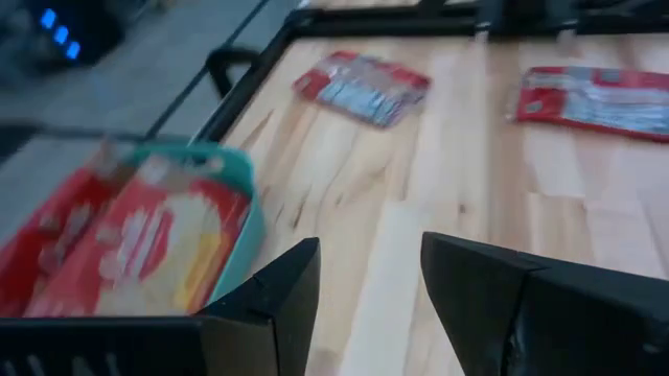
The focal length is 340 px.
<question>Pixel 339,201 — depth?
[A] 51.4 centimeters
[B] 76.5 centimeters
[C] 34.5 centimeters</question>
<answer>C</answer>
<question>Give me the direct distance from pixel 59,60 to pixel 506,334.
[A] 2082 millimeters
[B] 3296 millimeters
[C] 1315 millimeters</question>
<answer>B</answer>
